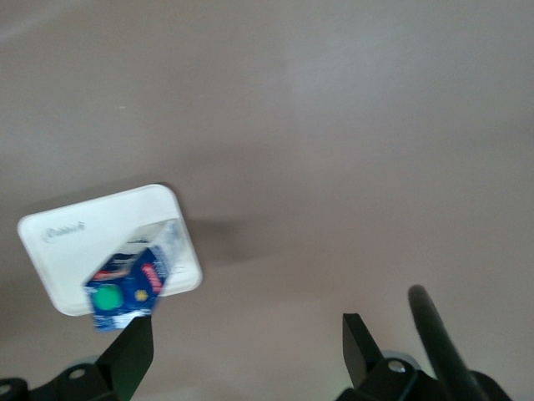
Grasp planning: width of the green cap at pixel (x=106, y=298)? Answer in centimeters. About 4 centimeters.
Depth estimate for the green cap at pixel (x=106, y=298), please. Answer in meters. I'd estimate 0.41 meters.
